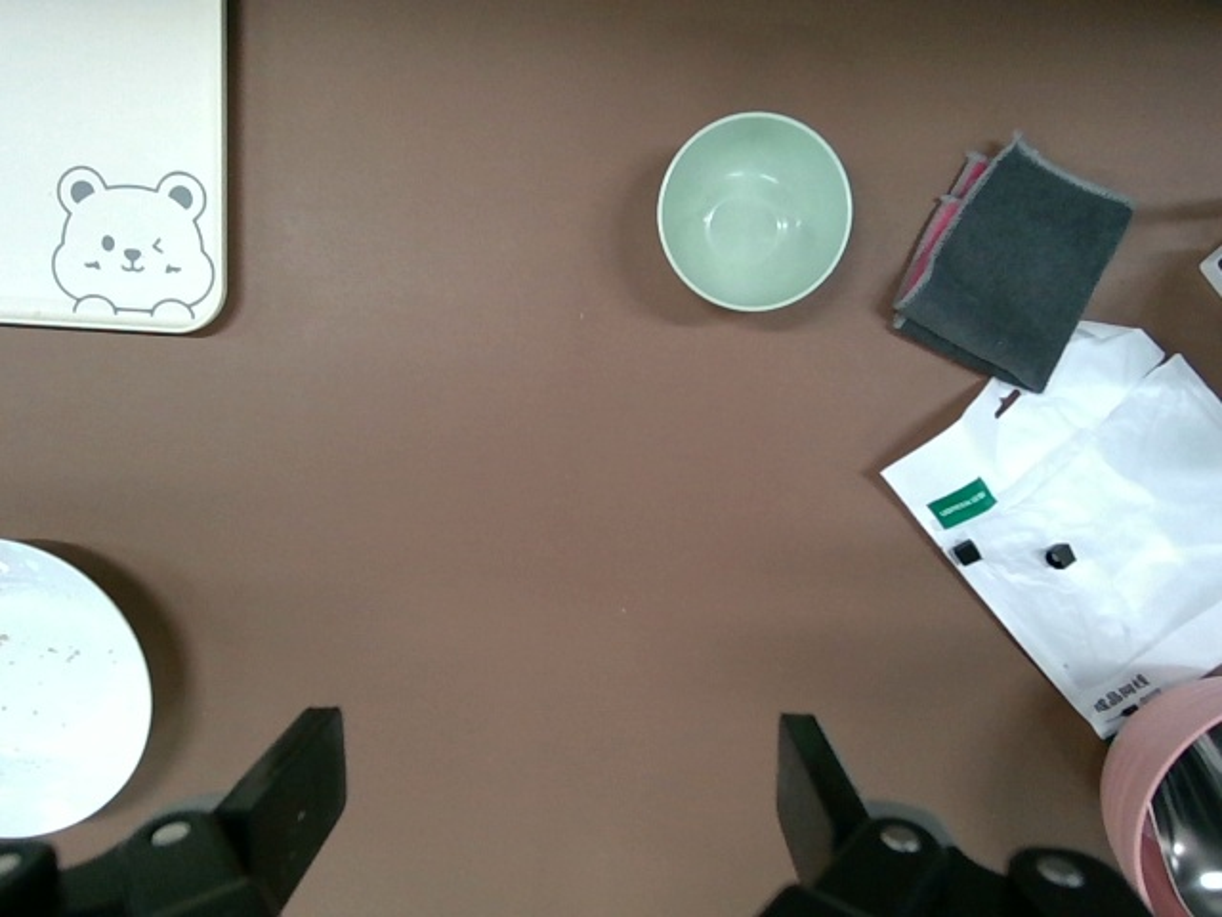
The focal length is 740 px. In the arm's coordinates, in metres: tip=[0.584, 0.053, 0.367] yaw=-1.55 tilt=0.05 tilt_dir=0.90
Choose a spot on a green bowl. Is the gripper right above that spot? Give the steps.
Green bowl: pixel (757, 199)
Spot straight below the gripper: (614, 499)
Error right in the picture: about 0.099 m
Error up in the picture: about 0.205 m
Picture right, in the arm's axes = (cos(yaw), sin(yaw)) = (cos(-1.55), sin(-1.55)) = (0.021, -1.000)
Picture up, in the arm's axes = (-sin(yaw), cos(yaw)) = (1.000, 0.021)
Move = error right * picture right + error up * picture up = 0.099 * (0.021, -1.000) + 0.205 * (1.000, 0.021) = (0.207, -0.095) m
Target = tip + move = (0.584, 0.053) + (0.207, -0.095) = (0.791, -0.042) m
Length of the move = sqrt(0.207^2 + (-0.095)^2) = 0.228 m
Lined up (within 0.02 m)? 0.228 >= 0.02, so no
